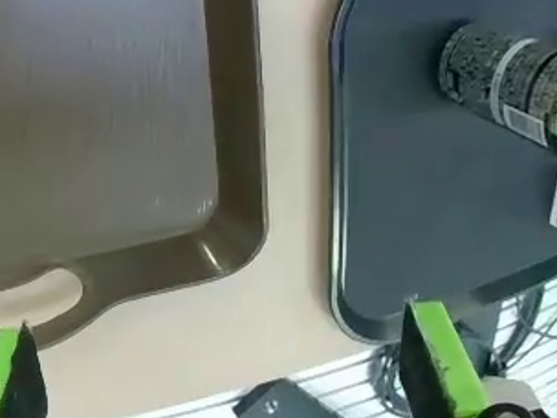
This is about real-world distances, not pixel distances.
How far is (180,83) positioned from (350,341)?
0.757 feet

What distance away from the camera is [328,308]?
43.7 cm

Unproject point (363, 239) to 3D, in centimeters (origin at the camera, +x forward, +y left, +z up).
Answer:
(41.9, -5.5, -2.0)

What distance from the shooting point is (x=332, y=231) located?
1.325 feet

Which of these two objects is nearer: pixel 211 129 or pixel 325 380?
pixel 211 129

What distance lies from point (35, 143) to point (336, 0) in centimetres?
17.6

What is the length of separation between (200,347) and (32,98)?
0.627 ft

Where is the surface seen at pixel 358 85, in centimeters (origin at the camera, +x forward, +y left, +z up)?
(37.0, -4.6, 6.9)

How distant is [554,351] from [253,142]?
26.64 inches

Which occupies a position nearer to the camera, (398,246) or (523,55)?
(523,55)

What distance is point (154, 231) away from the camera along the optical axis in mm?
356

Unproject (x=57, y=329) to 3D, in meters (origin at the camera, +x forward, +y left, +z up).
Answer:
(0.326, 0.113, -0.064)

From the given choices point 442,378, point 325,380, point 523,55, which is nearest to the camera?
point 442,378

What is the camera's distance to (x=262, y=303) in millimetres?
411

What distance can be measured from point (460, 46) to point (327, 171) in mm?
108

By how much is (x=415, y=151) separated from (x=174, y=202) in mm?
155

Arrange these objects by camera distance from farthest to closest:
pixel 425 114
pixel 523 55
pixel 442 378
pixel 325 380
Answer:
pixel 325 380 → pixel 425 114 → pixel 523 55 → pixel 442 378

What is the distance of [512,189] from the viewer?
46.3 centimetres

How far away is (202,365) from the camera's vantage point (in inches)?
16.31

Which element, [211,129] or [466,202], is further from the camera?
[466,202]

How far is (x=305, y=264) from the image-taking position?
0.412 m

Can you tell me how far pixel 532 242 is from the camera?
50.0 centimetres

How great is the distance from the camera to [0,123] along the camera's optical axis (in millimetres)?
295
